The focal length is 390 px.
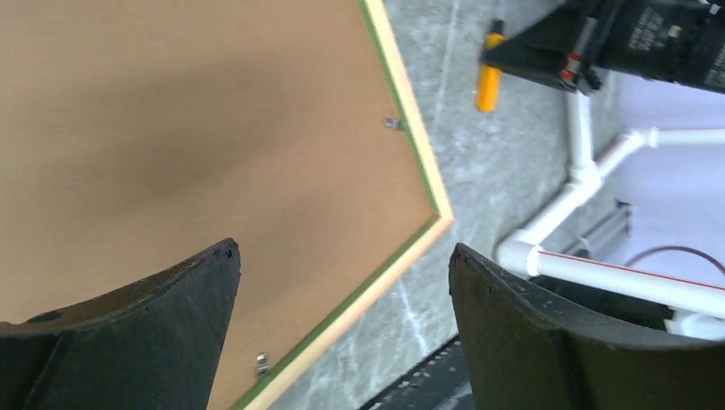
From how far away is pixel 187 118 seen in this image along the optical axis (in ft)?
0.71

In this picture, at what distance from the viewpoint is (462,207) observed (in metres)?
0.41

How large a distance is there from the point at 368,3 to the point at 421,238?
19.2 centimetres

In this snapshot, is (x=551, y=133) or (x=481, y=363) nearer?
(x=481, y=363)

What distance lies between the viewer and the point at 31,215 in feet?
0.59

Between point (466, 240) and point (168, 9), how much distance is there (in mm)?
334

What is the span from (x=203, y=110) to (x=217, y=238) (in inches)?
3.00

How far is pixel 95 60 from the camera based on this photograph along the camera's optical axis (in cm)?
18.8

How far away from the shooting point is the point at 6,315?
0.591 ft

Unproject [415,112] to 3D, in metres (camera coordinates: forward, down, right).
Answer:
(0.317, -0.075, 0.043)

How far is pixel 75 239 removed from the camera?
0.19m

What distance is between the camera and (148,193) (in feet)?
0.69

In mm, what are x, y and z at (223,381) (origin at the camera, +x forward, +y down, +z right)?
(254, 115, -91)

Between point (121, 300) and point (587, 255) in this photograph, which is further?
point (587, 255)

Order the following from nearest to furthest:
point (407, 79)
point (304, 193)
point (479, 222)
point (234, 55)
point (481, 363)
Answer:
point (481, 363) < point (234, 55) < point (304, 193) < point (407, 79) < point (479, 222)

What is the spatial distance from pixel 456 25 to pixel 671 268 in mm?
640

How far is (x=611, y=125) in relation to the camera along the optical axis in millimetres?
625

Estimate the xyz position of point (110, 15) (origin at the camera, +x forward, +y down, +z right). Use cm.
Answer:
(18.9, -9.3, -12.3)

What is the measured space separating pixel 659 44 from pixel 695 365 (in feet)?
1.11

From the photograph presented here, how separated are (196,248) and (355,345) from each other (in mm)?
171

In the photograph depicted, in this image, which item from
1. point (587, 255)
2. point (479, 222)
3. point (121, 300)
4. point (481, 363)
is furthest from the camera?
point (587, 255)

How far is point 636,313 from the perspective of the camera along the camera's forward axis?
1.469 feet

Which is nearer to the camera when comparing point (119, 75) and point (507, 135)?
point (119, 75)
